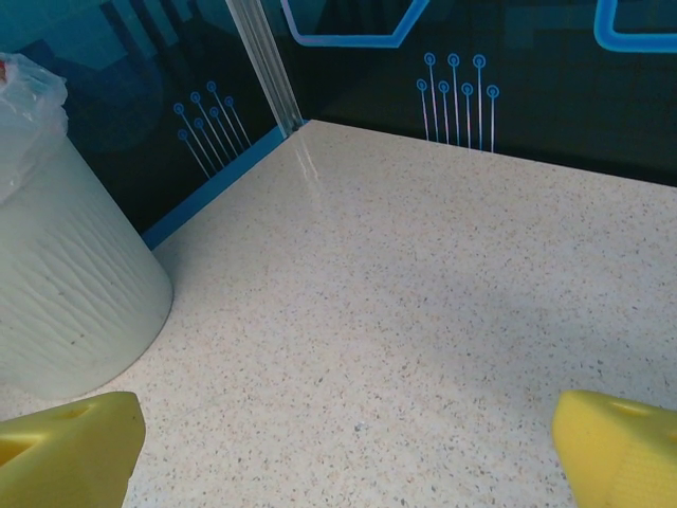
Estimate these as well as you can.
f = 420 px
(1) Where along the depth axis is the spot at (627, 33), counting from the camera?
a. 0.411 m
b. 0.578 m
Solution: a
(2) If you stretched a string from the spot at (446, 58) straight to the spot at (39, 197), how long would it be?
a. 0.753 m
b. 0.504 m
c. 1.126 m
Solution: b
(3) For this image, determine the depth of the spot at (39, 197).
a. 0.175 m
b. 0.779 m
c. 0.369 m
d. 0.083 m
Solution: c
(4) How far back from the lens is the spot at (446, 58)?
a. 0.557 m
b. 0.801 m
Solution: a
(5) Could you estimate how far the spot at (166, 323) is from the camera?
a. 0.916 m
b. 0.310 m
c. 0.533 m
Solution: c
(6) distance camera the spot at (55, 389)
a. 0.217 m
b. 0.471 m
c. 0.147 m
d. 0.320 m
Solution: b
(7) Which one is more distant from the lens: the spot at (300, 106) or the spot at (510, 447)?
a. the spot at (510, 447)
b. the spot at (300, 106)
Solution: b
